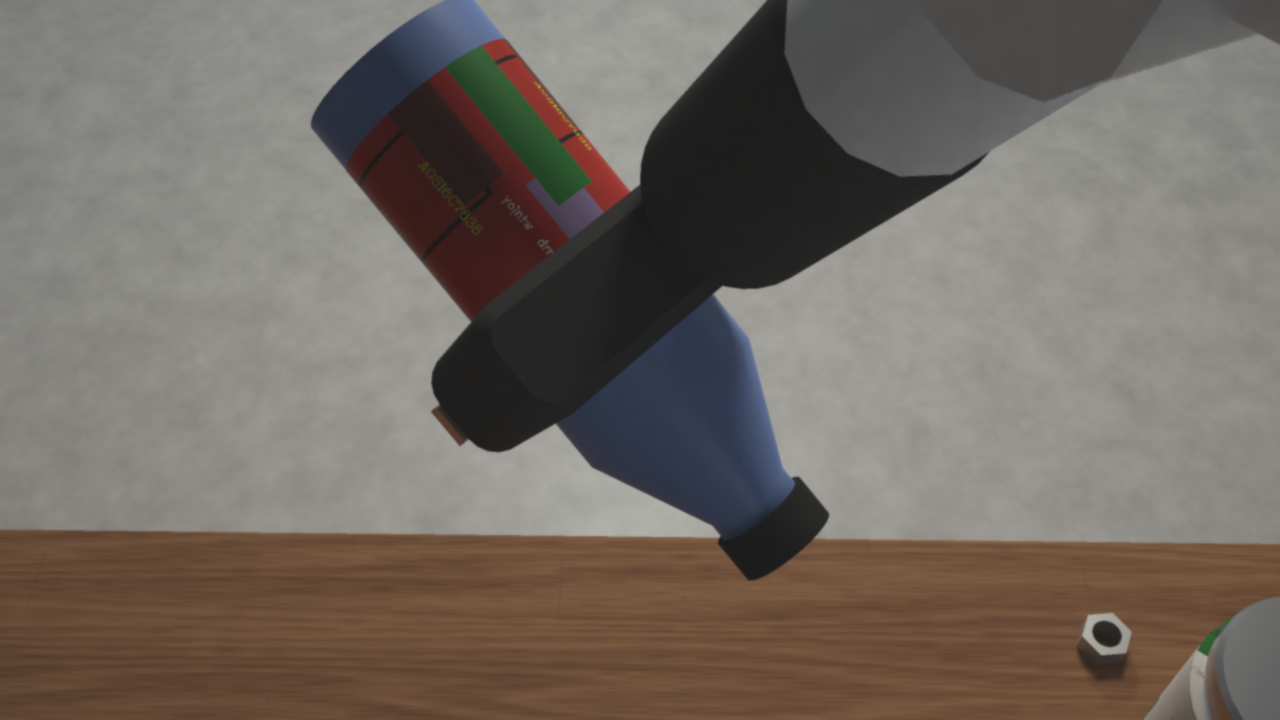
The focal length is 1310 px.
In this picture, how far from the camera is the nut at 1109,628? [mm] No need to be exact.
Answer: 586 mm
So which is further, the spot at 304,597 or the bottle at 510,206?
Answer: the spot at 304,597
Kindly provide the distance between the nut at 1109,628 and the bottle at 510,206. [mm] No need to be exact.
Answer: 382 mm
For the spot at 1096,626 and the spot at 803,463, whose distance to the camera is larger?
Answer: the spot at 803,463
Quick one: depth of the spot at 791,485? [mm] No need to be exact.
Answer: 366 mm
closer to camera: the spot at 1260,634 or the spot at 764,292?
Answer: the spot at 1260,634
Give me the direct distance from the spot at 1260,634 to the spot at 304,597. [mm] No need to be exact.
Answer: 398 mm
